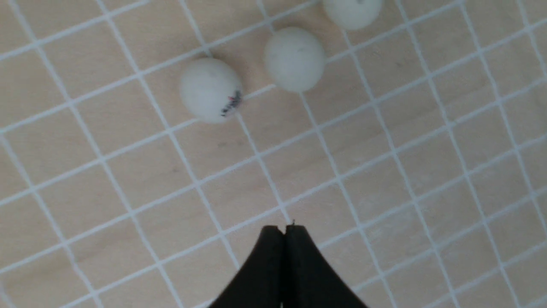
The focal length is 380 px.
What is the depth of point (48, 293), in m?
0.257
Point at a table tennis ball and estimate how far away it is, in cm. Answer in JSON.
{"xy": [211, 88], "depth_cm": 22.6}
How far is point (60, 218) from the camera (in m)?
0.254
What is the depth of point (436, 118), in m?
0.294
